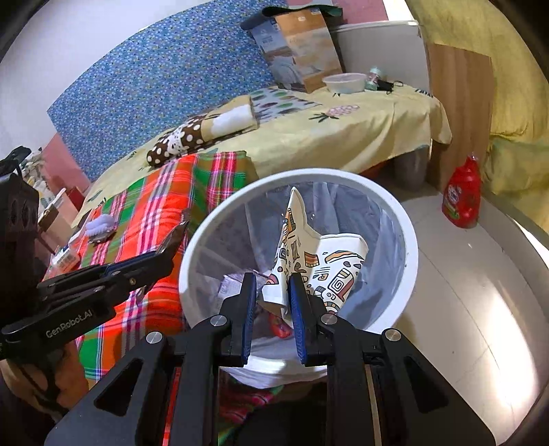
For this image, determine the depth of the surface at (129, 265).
0.127 m
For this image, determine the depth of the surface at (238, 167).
0.538 m
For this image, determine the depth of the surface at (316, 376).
0.117 m
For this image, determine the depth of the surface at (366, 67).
0.800 m
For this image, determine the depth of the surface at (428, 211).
0.737 m
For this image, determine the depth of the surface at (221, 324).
0.077 m
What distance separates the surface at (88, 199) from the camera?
0.997 m
